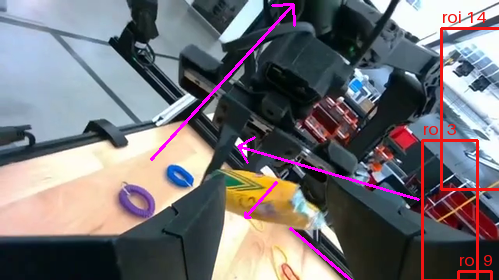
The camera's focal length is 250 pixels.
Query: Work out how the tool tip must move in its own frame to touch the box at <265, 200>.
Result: left 0 centimetres; down 2 centimetres; forward 2 centimetres
